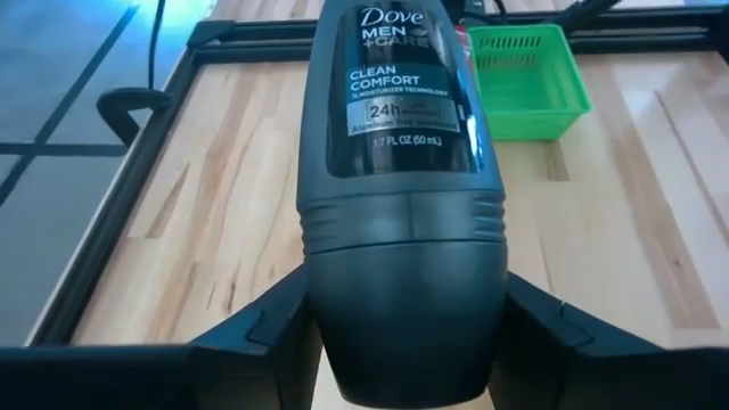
So how far away from us is point (103,173) in this picture? Reply in plain English.
Roughly 166.7 centimeters.
So how far away from us is point (223,155) in this picture? Reply in plain English.
Roughly 45.8 centimeters.
So how far away from us is point (275,262) in this picture? Reply in plain English.
Roughly 37.4 centimeters.
So how far away from us is point (549,376) in this picture? Reply in plain English.
Roughly 6.4 centimeters.
So how far away from us is point (75,124) in this picture? Reply in plain English.
Roughly 186.4 centimeters.
